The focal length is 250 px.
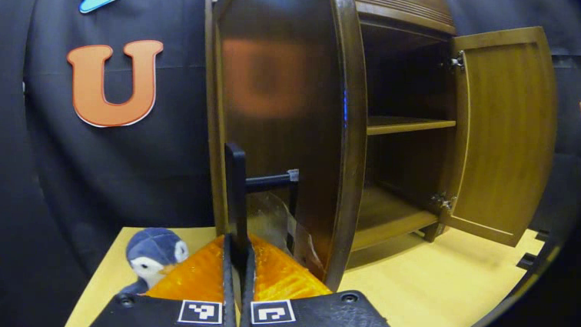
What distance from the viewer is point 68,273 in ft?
1.61

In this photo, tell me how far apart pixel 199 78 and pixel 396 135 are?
0.62 m

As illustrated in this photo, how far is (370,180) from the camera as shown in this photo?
0.83 meters

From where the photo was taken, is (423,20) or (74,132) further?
(74,132)

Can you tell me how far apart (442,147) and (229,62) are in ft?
1.73

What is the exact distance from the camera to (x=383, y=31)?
0.39 metres

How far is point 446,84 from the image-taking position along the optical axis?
0.47m

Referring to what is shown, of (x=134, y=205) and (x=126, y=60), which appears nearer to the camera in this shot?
(x=126, y=60)

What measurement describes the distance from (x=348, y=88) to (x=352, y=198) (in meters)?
0.06

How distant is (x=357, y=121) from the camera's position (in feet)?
0.39

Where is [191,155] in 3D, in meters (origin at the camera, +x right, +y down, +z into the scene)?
(-0.285, -0.023, 0.674)

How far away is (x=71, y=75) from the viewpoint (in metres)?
0.45

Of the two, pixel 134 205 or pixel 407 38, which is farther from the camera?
pixel 134 205

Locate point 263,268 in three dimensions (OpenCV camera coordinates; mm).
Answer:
(-10, 59, 112)

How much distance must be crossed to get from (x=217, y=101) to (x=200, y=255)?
0.25 m

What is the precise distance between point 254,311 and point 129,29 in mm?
796

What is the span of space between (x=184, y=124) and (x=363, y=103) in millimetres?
634

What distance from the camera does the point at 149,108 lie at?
0.59 metres

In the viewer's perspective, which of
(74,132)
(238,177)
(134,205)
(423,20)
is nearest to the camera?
(238,177)

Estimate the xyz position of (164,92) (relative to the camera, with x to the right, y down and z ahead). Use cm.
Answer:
(-35.4, -22.2, 59.9)

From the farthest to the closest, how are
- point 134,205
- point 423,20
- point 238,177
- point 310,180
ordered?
point 134,205 > point 423,20 > point 310,180 > point 238,177

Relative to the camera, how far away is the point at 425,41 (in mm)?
438

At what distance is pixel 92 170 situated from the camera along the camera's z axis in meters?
0.55
